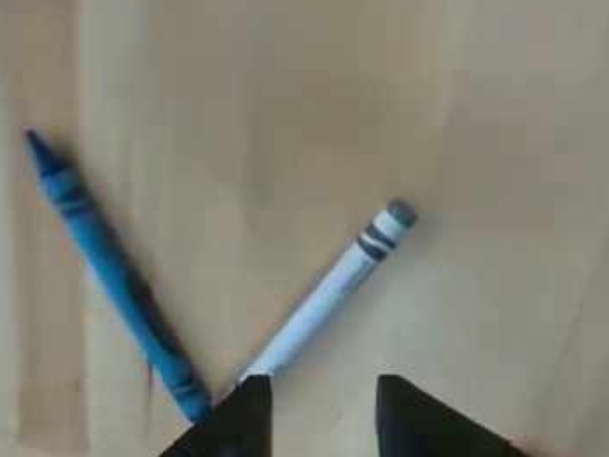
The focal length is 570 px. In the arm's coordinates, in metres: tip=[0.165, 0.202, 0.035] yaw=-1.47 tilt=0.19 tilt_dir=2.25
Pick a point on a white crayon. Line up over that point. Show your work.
White crayon: pixel (328, 296)
Where the gripper would land: (344, 302)
Error right in the picture ≈ -0.005 m
Error up in the picture ≈ 0.001 m
Picture right, in the arm's axes = (cos(yaw), sin(yaw)) = (cos(-1.47), sin(-1.47)) = (0.101, -0.995)
Picture up, in the arm's axes = (-sin(yaw), cos(yaw)) = (0.995, 0.101)
Move = error right × picture right + error up × picture up = -0.005 × (0.101, -0.995) + 0.001 × (0.995, 0.101) = (0.000, 0.005) m
Goal = tip + move = (0.165, 0.202) + (0.000, 0.005) = (0.165, 0.207) m
Distance to move = √(0.000² + 0.005²) = 0.005 m
Lined up before moving (within 0.02 m)? 0.005 < 0.02, so yes
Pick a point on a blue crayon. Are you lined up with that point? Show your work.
Blue crayon: pixel (112, 275)
Where the gripper would land: (344, 302)
Error right in the picture ≈ -0.063 m
Error up in the picture ≈ 0.005 m
Picture right, in the arm's axes = (cos(yaw), sin(yaw)) = (cos(-1.47), sin(-1.47)) = (0.101, -0.995)
Picture up, in the arm's axes = (-sin(yaw), cos(yaw)) = (0.995, 0.101)
Move = error right × picture right + error up × picture up = -0.063 × (0.101, -0.995) + 0.005 × (0.995, 0.101) = (-0.001, 0.063) m
Goal = tip + move = (0.165, 0.202) + (-0.001, 0.063) = (0.164, 0.265) m
Distance to move = √((-0.001)² + 0.063²) = 0.063 m
Lined up (within 0.02 m)? 0.063 ≥ 0.02, so no
